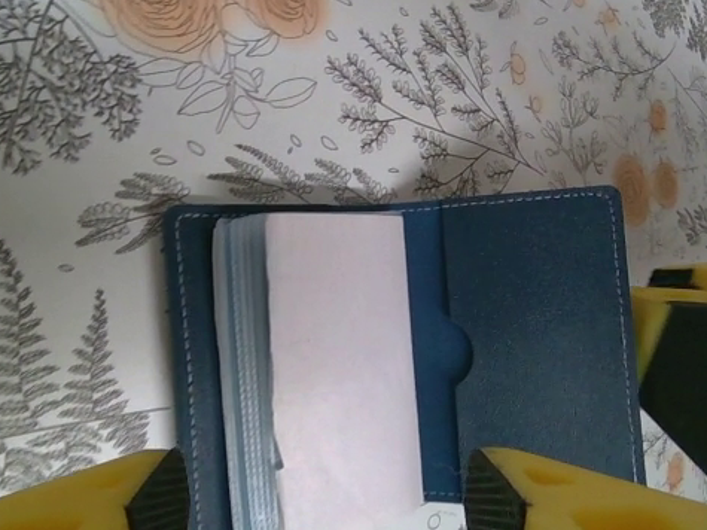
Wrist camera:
Depth estimate for pixel 267,24, please. Spell it out.
Answer: Seven inches.
Let me know the depth of pixel 648,323. Spell it out.
Answer: Eight inches.
Compute the depth of pixel 313,497 in camera coordinates. Spell it out.
Answer: Six inches.
camera to pixel 171,61 distance pls
Spell it out.
Answer: Six inches.
Would you say pixel 344,520 sits under 4 inches away from the camera? Reply YES or NO.
Answer: NO.
How do pixel 115,475 and pixel 55,253 compare, which is closer to the camera?
Answer: Pixel 115,475.
how far pixel 55,253 from pixel 267,24
Spell it out.
Answer: Four inches.
